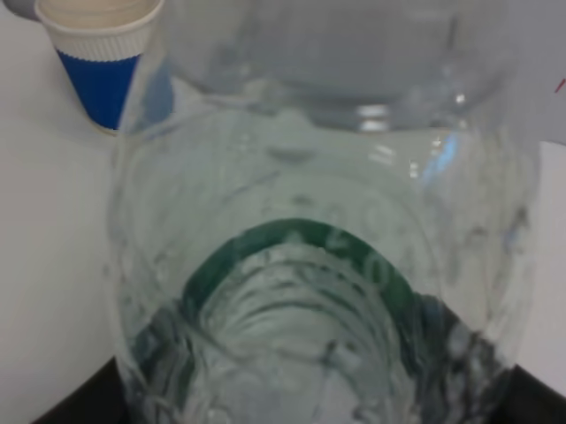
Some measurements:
does point x=12, y=87 sit closer to the lens than point x=92, y=384 does
Answer in JSON. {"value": false}
From the viewpoint of this shot, is point x=485, y=410 under 0.18 metres away? Answer in JSON. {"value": true}
Can you tell me whether point x=38, y=61 or point x=76, y=401 is closer to the camera? Answer in JSON. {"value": "point x=76, y=401"}
